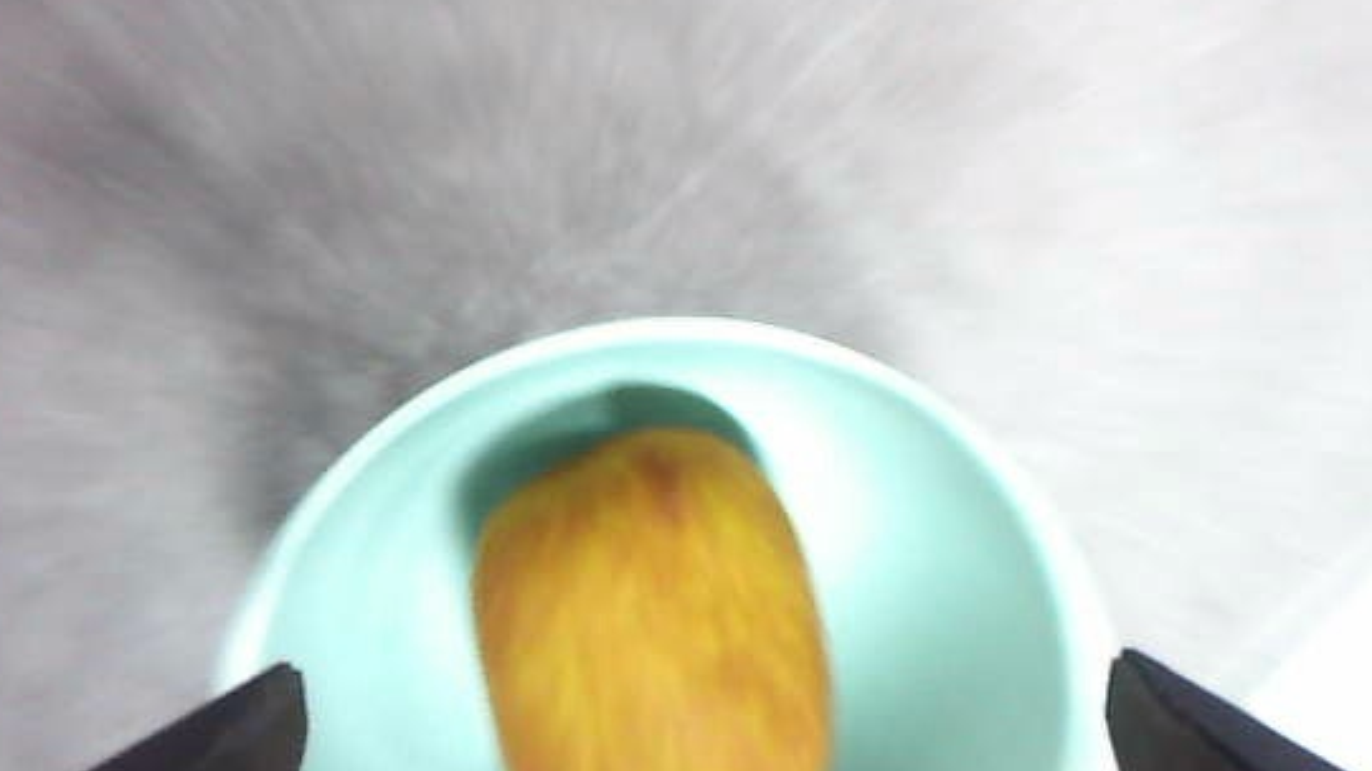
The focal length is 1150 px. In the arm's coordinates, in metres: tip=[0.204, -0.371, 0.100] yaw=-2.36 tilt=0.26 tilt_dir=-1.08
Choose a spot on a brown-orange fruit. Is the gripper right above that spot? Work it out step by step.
Brown-orange fruit: pixel (650, 632)
Where the gripper would land: (695, 583)
Error right in the image ≈ -0.007 m
Error up in the image ≈ -0.007 m
Image right, in the arm's axes = (cos(yaw), sin(yaw)) = (cos(-2.36), sin(-2.36)) = (-0.710, -0.704)
Image up, in the arm's axes = (-sin(yaw), cos(yaw)) = (0.704, -0.710)
Move = error right × image right + error up × image up = -0.007 × (-0.710, -0.704) + (-0.007) × (0.704, -0.710) = (0.000, 0.010) m
New position = tip + move = (0.204, -0.371) + (0.000, 0.010) = (0.204, -0.361) m
Distance to move = √(0.000² + 0.010²) = 0.010 m
Lined up (within 0.02 m)? 0.010 < 0.02, so yes
